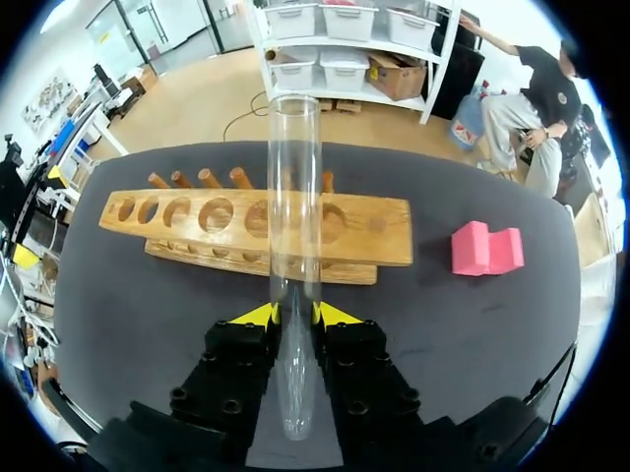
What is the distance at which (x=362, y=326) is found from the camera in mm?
79

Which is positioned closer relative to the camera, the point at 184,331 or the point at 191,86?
the point at 184,331

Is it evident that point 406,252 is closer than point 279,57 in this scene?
Yes

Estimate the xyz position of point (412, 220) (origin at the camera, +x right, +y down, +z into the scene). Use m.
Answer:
(0.110, -0.008, 0.187)

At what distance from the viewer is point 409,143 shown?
117.0cm

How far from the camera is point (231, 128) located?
140.0 centimetres

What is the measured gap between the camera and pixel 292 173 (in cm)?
8.9

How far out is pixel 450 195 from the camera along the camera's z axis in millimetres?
194

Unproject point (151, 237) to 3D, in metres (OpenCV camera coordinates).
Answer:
(-0.104, 0.006, 0.116)

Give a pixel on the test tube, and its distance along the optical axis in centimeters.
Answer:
(296,197), 9.0 centimeters

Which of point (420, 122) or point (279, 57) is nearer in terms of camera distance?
point (279, 57)

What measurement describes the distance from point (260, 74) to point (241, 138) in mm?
1028

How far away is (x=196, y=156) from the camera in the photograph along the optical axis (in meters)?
0.243

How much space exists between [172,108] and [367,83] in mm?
2008

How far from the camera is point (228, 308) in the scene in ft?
0.561

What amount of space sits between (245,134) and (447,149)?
1452 mm

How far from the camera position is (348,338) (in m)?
0.072

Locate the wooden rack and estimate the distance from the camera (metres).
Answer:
(374, 231), 0.097 metres

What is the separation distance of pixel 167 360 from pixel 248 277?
13.5 cm

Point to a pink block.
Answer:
(484,249)
